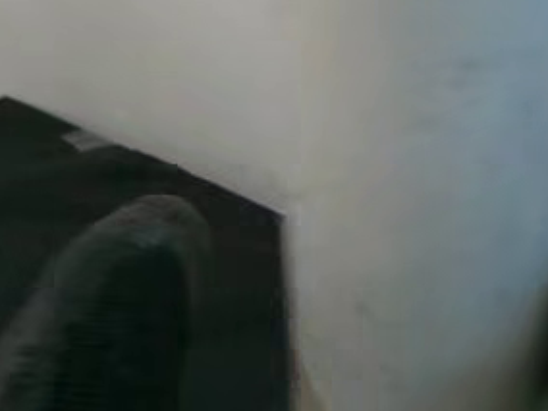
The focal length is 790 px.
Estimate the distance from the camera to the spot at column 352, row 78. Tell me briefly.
It's 0.068m away.
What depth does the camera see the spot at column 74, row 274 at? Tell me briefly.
It's 0.079m away.
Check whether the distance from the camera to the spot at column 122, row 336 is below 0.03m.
No.
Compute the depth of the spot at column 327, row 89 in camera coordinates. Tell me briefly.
Maybe 0.070m.
